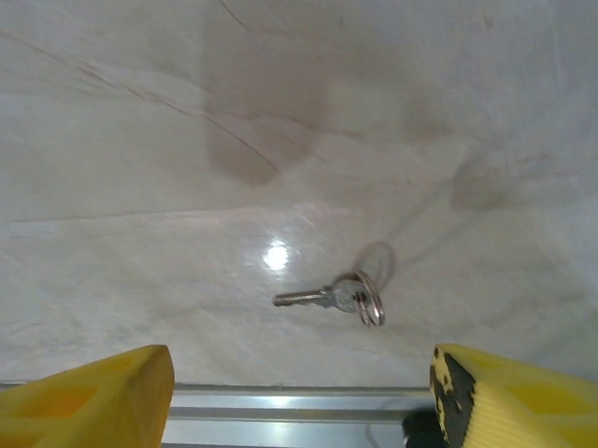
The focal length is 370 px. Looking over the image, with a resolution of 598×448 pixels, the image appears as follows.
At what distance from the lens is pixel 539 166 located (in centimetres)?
11.3

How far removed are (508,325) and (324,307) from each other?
2.78 inches

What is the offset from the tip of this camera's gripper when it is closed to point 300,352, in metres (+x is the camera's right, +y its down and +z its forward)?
(0.001, 0.020, 0.067)

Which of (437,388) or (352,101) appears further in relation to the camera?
(352,101)

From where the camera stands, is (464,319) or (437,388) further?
(464,319)

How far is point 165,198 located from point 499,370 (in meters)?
0.12

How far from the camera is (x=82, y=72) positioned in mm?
120

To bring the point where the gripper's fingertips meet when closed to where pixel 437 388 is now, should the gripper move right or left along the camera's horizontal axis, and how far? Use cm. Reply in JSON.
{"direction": "right", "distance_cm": 3.4}

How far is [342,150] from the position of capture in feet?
0.39

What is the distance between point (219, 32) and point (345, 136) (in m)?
0.05

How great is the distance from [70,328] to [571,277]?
0.21 meters

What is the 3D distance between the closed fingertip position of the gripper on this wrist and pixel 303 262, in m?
0.05

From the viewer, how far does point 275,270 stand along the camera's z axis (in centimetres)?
14.3

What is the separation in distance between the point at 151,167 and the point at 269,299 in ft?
0.22

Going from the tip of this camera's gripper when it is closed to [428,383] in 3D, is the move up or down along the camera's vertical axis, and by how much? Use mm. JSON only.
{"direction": "down", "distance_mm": 33}

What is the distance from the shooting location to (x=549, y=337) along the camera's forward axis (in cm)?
13.9

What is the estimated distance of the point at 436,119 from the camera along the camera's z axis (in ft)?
0.36

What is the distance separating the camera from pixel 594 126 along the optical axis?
106mm

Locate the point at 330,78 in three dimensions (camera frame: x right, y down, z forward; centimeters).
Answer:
(1.1, -4.4, 11.0)

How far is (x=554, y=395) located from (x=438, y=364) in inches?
0.96

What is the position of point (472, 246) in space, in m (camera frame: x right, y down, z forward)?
(0.062, 0.008, 0.127)

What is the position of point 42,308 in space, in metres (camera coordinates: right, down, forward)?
(-0.119, 0.039, 0.171)

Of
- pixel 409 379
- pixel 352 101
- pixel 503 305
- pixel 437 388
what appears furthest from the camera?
pixel 409 379

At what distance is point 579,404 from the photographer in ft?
0.21

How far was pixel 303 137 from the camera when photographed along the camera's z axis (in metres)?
0.12

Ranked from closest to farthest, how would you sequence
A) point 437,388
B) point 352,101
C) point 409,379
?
point 437,388, point 352,101, point 409,379

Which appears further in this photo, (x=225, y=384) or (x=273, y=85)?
(x=225, y=384)
